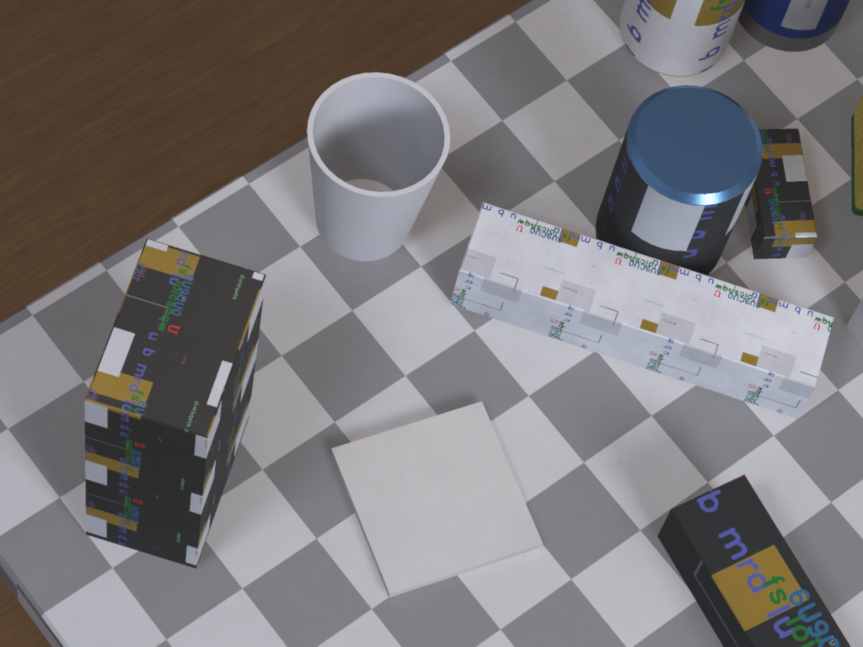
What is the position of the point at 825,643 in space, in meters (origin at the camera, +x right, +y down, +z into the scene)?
(0.204, 0.166, 1.387)

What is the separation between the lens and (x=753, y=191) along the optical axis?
5.006 feet

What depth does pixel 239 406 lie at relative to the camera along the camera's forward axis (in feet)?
4.506

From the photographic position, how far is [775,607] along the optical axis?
139.3 centimetres

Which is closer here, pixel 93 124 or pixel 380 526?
pixel 380 526

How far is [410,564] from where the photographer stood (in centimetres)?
141.8

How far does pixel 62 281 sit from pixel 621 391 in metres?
1.020

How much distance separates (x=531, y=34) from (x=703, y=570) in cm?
35.9

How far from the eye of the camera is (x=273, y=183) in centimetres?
151.7

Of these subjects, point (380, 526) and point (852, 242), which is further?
point (852, 242)

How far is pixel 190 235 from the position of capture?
1.497m

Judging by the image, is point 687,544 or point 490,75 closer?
point 687,544

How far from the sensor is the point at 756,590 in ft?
4.580

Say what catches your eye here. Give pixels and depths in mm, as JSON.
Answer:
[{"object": "can", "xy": [681, 177], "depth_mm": 1420}]

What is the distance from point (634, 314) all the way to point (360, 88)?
193mm

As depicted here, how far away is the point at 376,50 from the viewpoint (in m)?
2.547

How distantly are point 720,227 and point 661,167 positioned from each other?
57 mm

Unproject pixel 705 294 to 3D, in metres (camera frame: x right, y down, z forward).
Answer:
(0.151, -0.016, 1.468)
